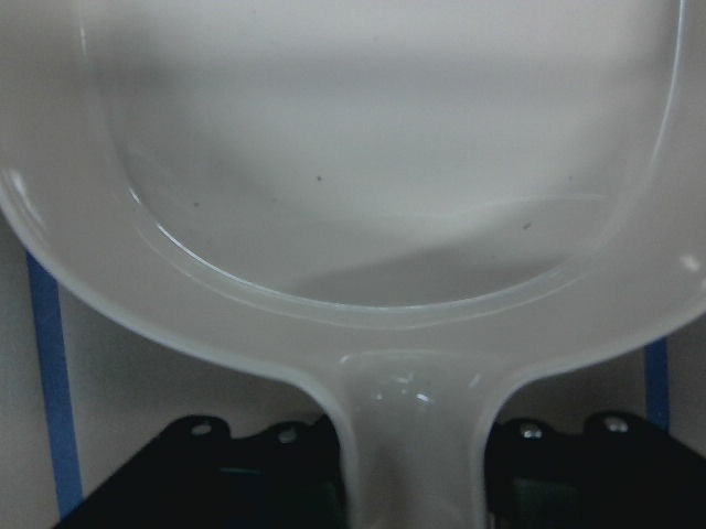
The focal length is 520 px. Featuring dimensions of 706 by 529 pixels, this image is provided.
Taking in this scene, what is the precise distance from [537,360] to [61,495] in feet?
0.596

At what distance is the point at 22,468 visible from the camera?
193 millimetres

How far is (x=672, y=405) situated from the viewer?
207 millimetres

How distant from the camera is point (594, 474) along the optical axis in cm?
9.8

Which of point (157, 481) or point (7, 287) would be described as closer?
point (157, 481)

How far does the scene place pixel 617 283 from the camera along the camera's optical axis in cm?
16.4

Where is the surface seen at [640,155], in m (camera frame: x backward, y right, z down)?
(-0.183, 0.099, -0.038)

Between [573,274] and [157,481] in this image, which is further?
[573,274]

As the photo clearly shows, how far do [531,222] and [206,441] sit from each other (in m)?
0.130

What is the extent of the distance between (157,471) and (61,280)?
7.3 centimetres

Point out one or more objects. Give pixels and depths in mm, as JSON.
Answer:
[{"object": "handle", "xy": [414, 440], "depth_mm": 120}]

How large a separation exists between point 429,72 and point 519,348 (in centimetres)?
9.9

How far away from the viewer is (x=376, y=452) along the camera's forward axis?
119 mm

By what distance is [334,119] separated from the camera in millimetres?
180

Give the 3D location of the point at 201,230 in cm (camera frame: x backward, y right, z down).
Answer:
(-18.1, -5.6, -1.1)

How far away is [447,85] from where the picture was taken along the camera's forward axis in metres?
0.180

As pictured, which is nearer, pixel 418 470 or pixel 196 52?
pixel 418 470

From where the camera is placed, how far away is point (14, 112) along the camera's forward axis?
153 millimetres
